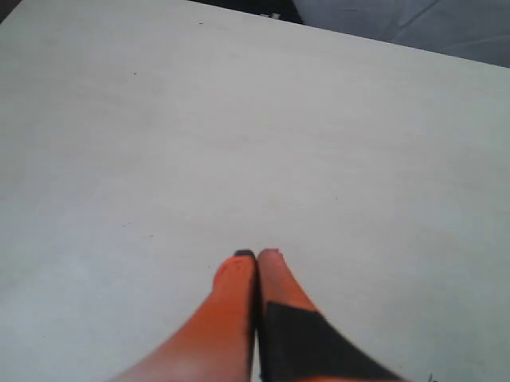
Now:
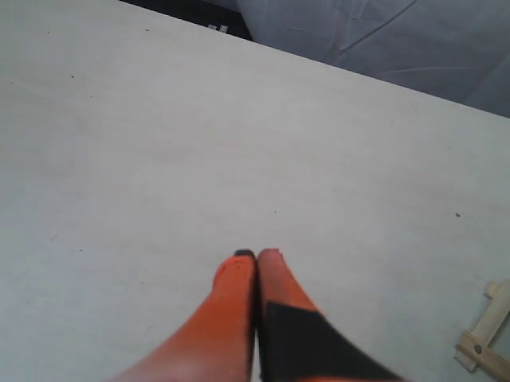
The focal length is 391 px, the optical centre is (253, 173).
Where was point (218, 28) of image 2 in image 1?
[270, 15]
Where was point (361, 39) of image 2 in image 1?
[422, 12]
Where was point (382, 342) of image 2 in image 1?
[452, 329]
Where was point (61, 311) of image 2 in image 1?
[135, 292]
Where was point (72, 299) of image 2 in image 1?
[145, 281]
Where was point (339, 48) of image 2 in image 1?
[398, 24]
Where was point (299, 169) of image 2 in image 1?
[357, 153]
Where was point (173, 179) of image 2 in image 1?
[231, 167]
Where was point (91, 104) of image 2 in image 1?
[152, 99]
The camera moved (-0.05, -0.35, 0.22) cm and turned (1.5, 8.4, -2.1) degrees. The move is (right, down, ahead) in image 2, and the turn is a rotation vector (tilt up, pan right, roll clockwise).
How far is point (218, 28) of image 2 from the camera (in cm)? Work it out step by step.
In image 1: (270, 15)
Lens distortion: small
With the camera's turn undone = (270, 15) rotated by (-1.5, -8.4, 2.1) degrees = (218, 26)
Parallax in y = 26 - 28 = -2 px, too small to triangulate
Depth ~ 75.1 cm
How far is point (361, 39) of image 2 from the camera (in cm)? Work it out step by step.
In image 1: (422, 12)
Lens distortion: small
With the camera's turn undone = (422, 12) rotated by (-1.5, -8.4, 2.1) degrees = (361, 36)
Parallax in y = 36 - 39 = -3 px, too small to triangulate
Depth ~ 69.0 cm
